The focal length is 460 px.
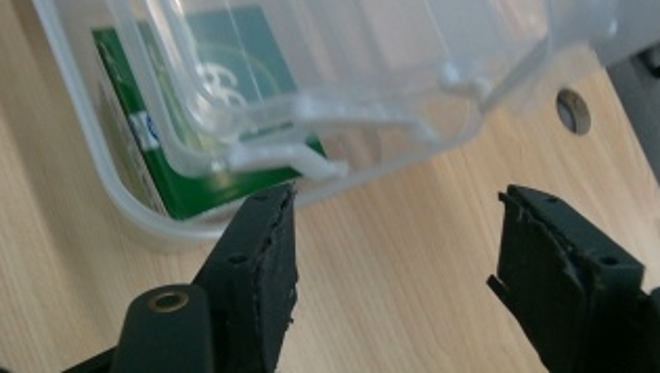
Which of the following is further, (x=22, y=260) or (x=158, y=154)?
(x=22, y=260)

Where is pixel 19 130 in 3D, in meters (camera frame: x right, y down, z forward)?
(-0.154, -0.028, 0.236)

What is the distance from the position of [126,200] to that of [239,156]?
48mm

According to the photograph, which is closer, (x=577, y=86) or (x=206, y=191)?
(x=206, y=191)

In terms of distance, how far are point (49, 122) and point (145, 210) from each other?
0.120 m

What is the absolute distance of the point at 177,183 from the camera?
18.2cm

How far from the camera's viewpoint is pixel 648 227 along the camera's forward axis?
0.436 metres

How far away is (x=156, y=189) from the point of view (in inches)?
7.09

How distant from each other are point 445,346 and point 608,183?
25.2 cm

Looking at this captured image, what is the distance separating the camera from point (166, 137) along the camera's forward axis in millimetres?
184

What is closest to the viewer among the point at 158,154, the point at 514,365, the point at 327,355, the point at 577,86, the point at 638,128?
the point at 158,154

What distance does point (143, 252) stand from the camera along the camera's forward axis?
0.813ft

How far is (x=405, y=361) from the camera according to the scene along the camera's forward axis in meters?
0.296

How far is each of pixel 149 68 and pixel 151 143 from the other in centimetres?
3.1

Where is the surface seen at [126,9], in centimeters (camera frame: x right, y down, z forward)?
(-8.3, -7.3, 19.3)

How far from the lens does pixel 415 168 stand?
33.8 cm

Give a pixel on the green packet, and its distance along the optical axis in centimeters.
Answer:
(210,191), 18.6 centimeters

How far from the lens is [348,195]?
31.0cm
